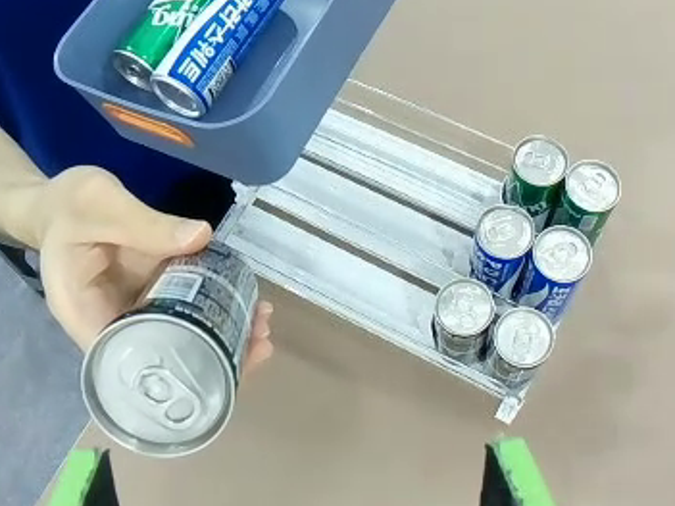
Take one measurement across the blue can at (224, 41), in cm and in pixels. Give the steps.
True span ≈ 4.9 cm
Opposite edges: (194, 20), (243, 54)
Span in the image = √((243 - 194)² + (54 - 20)²) = 60 px
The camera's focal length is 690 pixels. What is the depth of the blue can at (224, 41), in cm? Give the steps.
Distance from the camera = focal length × true span / span in the image = 690 × 4.9 / 60 = 56.4 cm
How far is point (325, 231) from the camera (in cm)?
75.3
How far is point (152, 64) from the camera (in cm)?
52.8
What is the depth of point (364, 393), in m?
0.684
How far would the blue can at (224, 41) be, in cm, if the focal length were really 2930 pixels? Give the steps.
Distance from the camera = focal length × true span / span in the image = 2930 × 4.9 / 60 = 239.3 cm
